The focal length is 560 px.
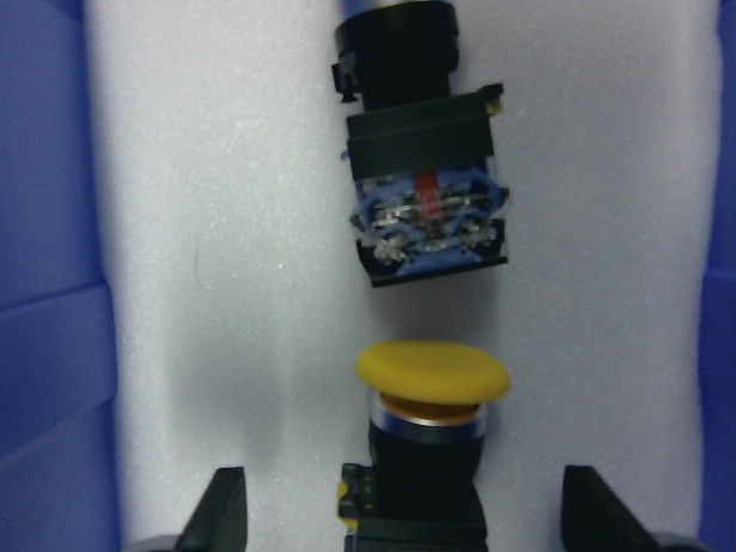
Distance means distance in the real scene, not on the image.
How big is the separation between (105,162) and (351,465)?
109mm

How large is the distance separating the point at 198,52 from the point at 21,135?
0.051 meters

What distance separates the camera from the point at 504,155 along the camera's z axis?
154 millimetres

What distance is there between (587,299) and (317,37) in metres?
0.104

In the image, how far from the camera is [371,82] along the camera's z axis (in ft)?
0.416

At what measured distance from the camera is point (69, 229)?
143 mm

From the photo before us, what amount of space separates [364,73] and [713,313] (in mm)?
113

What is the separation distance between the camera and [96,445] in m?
0.152

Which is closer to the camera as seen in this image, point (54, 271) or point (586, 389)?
point (54, 271)

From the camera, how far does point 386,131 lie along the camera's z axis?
124 millimetres

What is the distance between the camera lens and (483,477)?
0.539ft

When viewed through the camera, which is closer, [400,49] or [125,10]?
[400,49]

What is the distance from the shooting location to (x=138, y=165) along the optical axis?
155 millimetres

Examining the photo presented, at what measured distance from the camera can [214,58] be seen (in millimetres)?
152

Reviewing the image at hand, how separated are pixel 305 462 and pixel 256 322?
0.044 metres

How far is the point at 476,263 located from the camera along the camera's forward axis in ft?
0.422

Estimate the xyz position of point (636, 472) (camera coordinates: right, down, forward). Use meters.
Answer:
(0.079, 0.058, 0.162)

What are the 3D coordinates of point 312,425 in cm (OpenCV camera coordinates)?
(-1.6, 4.4, 16.4)

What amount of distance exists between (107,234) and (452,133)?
3.94 inches

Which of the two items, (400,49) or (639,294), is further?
(639,294)

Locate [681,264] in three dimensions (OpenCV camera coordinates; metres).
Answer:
(0.088, -0.003, 0.156)
